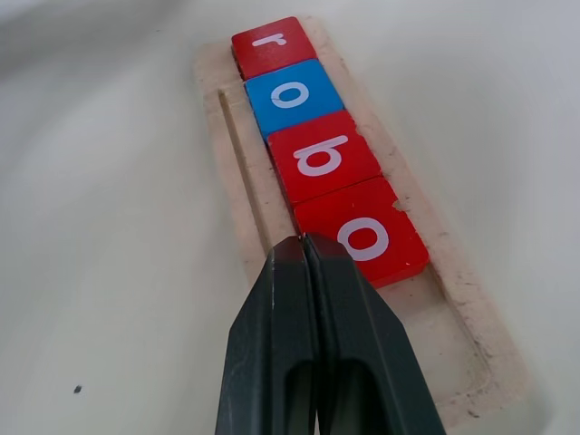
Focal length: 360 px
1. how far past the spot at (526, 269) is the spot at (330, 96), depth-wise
~32mm
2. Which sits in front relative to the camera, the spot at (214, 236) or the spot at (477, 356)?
the spot at (477, 356)
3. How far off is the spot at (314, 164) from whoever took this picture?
~120mm
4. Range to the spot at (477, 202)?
~118mm
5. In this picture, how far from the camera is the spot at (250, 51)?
~159mm
